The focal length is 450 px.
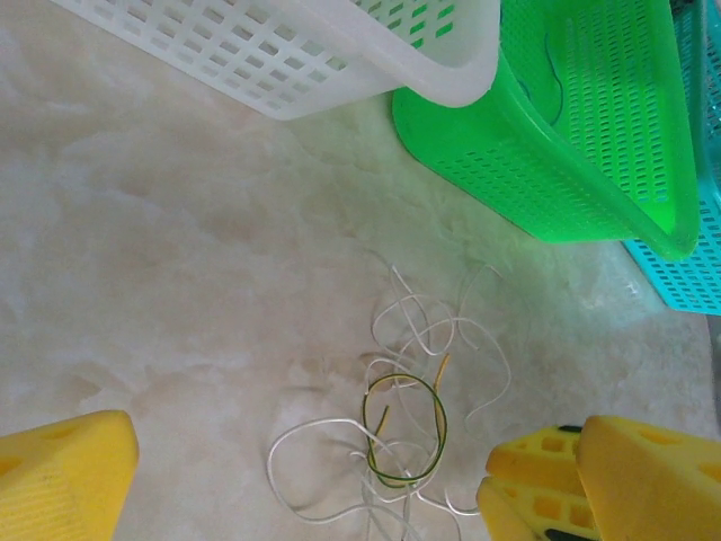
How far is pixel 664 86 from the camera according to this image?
0.368 metres

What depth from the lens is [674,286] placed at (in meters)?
0.479

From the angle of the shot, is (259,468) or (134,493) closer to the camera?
(134,493)

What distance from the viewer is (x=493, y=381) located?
296 millimetres

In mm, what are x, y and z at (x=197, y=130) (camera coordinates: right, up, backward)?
(-71, 66, -203)

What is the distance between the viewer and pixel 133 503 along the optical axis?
15.8 cm

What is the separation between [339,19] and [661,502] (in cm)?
12.9

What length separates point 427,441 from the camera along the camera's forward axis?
25.0cm

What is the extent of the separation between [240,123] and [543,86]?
0.331 m

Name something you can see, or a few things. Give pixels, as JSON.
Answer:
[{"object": "cables", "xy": [400, 378]}]

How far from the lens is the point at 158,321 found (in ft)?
0.578

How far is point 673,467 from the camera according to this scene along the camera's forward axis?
0.069 m

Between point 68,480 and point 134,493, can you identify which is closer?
point 68,480

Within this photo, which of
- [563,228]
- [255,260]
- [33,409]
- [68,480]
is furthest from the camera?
[563,228]

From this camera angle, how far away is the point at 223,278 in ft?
0.644

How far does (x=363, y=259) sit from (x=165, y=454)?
5.33 inches

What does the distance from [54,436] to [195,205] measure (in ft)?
0.431

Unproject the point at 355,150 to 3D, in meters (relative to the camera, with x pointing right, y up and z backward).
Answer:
(0.001, 0.073, -0.261)
